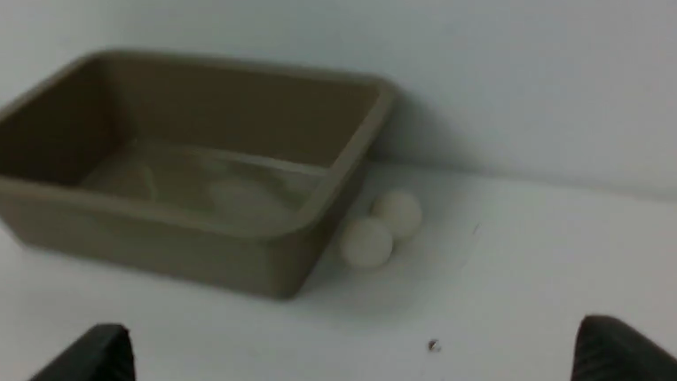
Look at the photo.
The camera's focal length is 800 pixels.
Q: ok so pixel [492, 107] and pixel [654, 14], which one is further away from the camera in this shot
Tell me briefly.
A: Pixel [492, 107], by depth.
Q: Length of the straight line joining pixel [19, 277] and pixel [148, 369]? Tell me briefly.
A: Looks like 16.3 cm.
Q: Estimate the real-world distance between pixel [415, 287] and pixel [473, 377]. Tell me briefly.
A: 9.3 cm or so.
